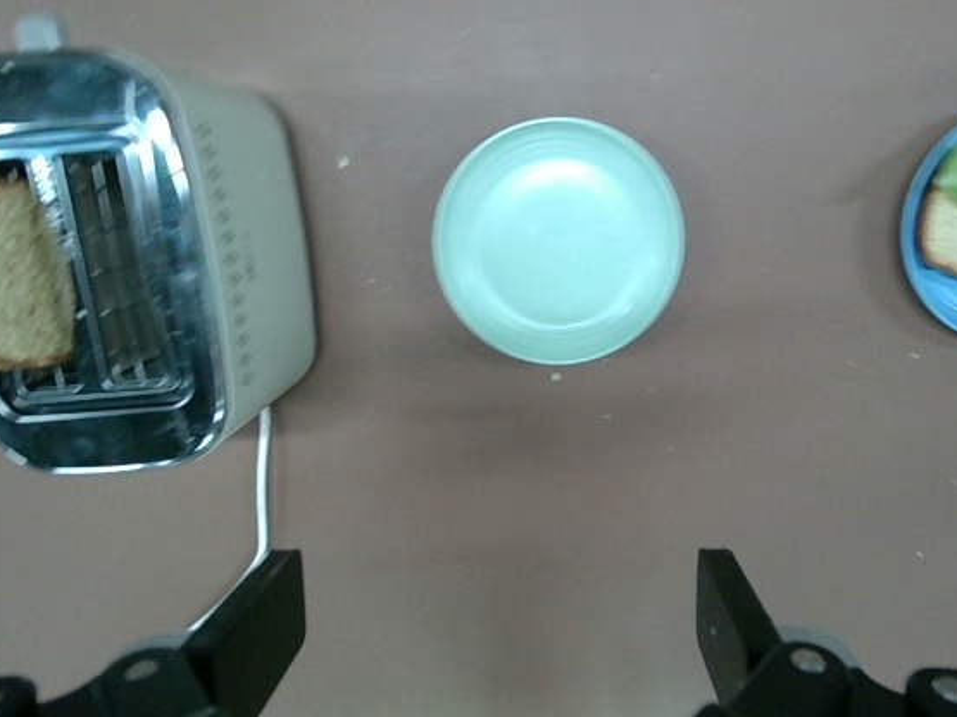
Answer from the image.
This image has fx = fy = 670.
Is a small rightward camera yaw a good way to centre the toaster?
no
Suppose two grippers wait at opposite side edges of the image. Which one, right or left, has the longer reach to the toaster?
right
